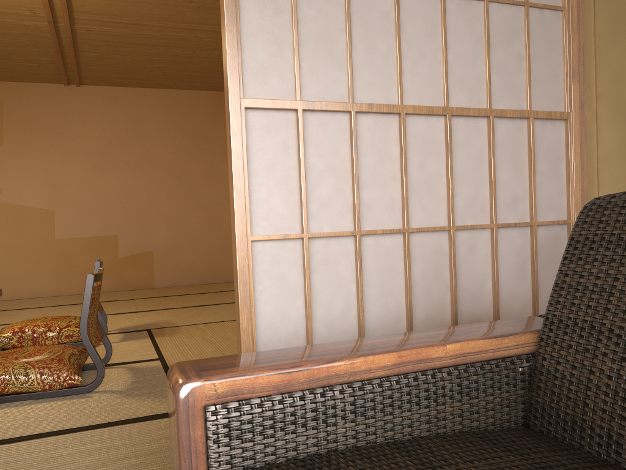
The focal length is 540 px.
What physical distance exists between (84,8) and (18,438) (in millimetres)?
3530

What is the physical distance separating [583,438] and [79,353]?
8.30ft

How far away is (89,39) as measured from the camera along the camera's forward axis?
16.3 ft

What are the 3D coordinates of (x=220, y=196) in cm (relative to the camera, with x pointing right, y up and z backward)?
(-122, 64, -711)

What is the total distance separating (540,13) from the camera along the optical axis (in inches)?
134

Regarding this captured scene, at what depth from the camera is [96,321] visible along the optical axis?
2720mm

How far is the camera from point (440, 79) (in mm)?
2890

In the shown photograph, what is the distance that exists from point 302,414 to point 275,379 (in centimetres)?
7

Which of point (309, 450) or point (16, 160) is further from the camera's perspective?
point (16, 160)

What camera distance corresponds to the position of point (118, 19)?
4.52 m

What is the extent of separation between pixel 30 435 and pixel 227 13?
168 centimetres

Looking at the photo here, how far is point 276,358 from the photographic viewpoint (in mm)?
826

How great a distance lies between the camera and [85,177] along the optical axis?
6.52 metres

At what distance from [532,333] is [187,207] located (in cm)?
638

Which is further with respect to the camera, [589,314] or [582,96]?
[582,96]

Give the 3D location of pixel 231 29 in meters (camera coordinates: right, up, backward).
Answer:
(-0.17, 0.46, -1.16)

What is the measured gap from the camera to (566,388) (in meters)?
0.84

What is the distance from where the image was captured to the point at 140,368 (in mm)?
2876

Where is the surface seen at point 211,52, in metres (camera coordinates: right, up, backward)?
(-1.03, 1.96, -5.51)

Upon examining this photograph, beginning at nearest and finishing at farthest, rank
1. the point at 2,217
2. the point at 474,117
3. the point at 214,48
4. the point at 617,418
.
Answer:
the point at 617,418 < the point at 474,117 < the point at 214,48 < the point at 2,217

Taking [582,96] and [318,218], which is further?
[318,218]

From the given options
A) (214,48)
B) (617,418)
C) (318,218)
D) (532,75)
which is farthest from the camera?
(214,48)

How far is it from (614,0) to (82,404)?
8.08ft
